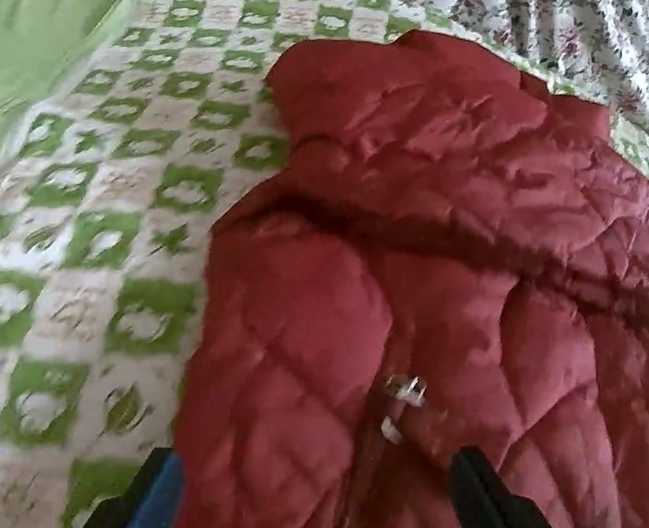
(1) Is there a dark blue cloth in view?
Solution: Nope.
(2) Do you see a red jacket anywhere?
Solution: Yep.
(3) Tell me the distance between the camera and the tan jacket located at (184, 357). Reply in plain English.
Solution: The camera can't see the tan jacket from here.
(4) What is the depth value of the spot at (121, 241)? Reply in plain English.
Solution: The spot at (121, 241) sits 0.234 m from the camera.
